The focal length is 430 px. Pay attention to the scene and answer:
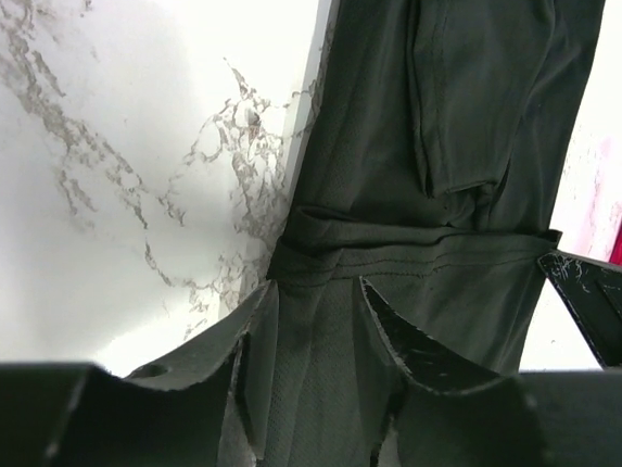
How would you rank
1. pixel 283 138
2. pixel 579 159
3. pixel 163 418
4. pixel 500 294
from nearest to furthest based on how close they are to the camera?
pixel 163 418 < pixel 283 138 < pixel 500 294 < pixel 579 159

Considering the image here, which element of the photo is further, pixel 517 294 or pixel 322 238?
pixel 517 294

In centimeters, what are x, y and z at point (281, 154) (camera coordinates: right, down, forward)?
(-1.1, -3.0, 16.1)

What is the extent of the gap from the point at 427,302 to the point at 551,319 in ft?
0.766

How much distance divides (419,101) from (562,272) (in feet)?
0.564

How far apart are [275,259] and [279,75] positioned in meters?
0.068

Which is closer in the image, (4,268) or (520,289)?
(4,268)

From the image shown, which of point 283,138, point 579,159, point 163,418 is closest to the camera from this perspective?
point 163,418

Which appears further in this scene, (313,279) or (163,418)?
(313,279)

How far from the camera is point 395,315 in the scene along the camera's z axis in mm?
108

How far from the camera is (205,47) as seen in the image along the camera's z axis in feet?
0.439

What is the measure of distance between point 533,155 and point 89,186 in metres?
0.248

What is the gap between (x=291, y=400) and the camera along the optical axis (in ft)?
0.598

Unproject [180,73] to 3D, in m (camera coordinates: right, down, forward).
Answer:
(-0.040, -0.049, 0.131)

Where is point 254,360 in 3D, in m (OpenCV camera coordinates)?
(-0.012, 0.028, 0.093)

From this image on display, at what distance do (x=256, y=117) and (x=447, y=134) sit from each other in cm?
9.8

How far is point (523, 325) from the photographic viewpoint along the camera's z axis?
29.4cm

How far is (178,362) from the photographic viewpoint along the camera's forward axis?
0.258 feet

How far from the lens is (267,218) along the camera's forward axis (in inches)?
6.43

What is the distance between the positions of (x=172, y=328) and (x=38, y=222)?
5.5cm

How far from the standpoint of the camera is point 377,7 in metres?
0.159

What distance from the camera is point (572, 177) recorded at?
335mm

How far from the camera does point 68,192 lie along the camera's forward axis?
0.120 meters
